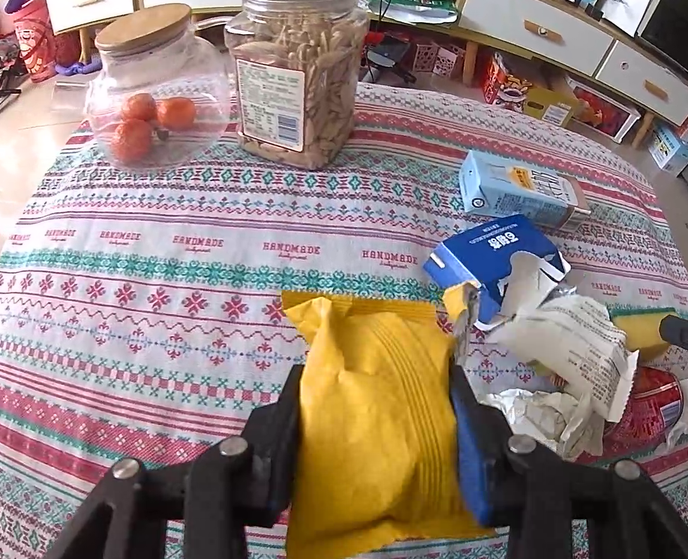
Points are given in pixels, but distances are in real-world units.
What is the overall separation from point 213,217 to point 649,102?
1405 millimetres

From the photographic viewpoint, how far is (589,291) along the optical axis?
0.280 m

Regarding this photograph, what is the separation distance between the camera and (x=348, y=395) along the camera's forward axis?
0.317ft

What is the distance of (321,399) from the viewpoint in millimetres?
96

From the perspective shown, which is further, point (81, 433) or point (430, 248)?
point (430, 248)

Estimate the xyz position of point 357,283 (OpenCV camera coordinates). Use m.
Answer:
(0.009, 0.003, 0.253)

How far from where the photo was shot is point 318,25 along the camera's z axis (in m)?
0.211

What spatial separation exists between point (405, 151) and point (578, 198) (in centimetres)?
16.9

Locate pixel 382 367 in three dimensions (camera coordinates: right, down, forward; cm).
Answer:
(1.1, 2.6, 10.6)

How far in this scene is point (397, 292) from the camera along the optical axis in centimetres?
25.2

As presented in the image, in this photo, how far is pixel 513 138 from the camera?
37.2 cm

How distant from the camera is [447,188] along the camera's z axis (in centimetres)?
31.7

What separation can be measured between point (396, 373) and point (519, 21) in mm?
1095

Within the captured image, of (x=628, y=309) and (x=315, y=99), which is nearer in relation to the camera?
(x=315, y=99)

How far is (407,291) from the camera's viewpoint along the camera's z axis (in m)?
0.254

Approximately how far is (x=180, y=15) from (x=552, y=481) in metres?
0.339

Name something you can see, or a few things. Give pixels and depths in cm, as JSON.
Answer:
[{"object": "torn blue carton", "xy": [487, 265], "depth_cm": 24.6}, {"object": "yellow snack packet", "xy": [373, 421], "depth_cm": 9.0}, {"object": "white printed wrapper", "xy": [571, 343], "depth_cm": 19.8}, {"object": "patterned tablecloth", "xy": [151, 289], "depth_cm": 23.6}]

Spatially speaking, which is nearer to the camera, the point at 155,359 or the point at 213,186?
the point at 155,359
